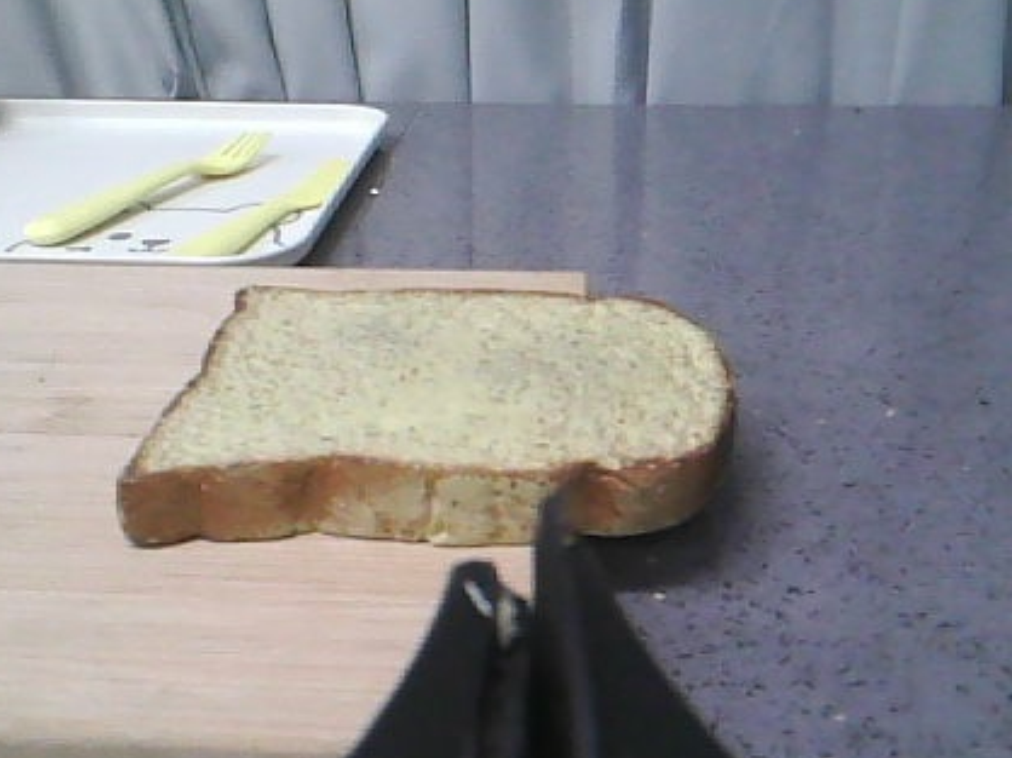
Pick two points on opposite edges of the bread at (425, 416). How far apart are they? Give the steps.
Actual span ~ 13.9 cm
Opposite edges: (161, 416), (732, 416)
Span in pixels = 732 - 161 = 571 px
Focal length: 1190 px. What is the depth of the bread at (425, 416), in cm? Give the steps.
Distance = focal length * actual span / span in pixels = 1190 * 13.9 / 571 = 29.0 cm
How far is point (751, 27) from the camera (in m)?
0.725
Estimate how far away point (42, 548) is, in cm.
27.1
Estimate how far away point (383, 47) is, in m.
0.760
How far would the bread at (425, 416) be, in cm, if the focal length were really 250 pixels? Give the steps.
Distance = focal length * actual span / span in pixels = 250 * 13.9 / 571 = 6.1 cm
